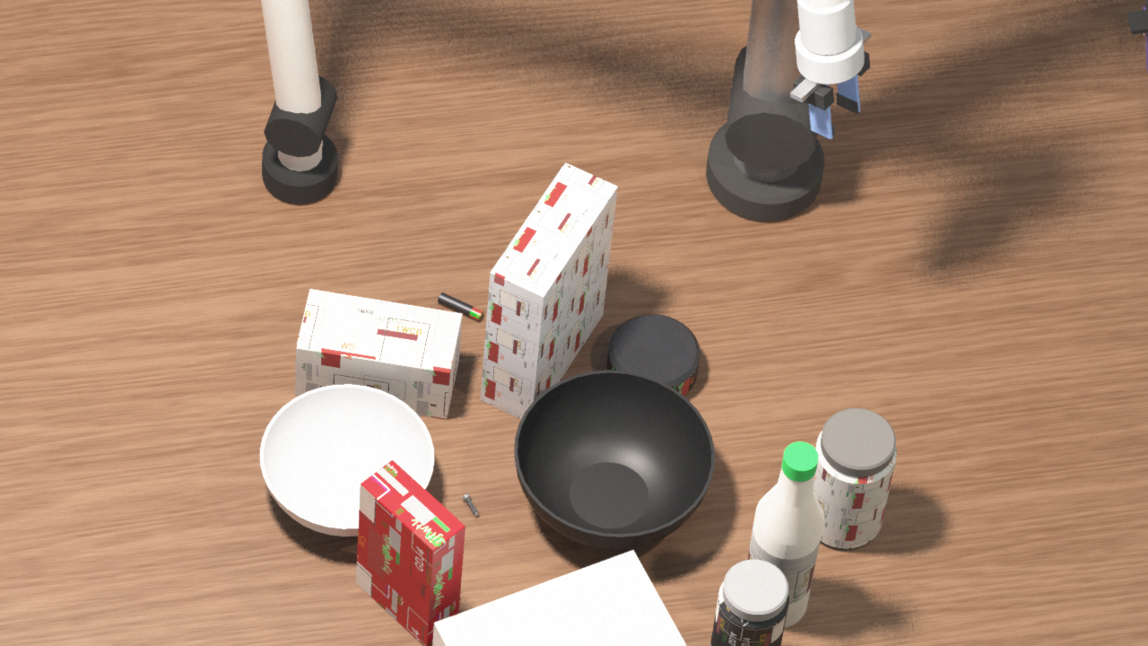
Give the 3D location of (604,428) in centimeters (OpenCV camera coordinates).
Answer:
(2.8, 9.6, 393.5)

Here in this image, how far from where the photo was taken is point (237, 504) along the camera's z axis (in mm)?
3884

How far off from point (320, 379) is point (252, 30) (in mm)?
446

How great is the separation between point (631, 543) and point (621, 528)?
75 millimetres

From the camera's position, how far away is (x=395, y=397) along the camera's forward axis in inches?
153.39

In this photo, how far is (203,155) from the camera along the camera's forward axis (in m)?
4.12

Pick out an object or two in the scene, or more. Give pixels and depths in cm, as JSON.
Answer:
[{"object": "bowl", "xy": [613, 458], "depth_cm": 393.3}]

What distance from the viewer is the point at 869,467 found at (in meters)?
3.79

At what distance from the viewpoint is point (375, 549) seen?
148.35 inches

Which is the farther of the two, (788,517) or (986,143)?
(986,143)

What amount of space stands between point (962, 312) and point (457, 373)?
0.48 metres

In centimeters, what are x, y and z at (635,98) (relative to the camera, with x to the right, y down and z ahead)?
(6.0, -21.9, 418.9)

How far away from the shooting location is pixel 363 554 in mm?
3794

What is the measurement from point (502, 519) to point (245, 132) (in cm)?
50.3

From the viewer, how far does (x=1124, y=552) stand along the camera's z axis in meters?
3.91

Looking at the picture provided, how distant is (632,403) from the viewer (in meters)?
3.93
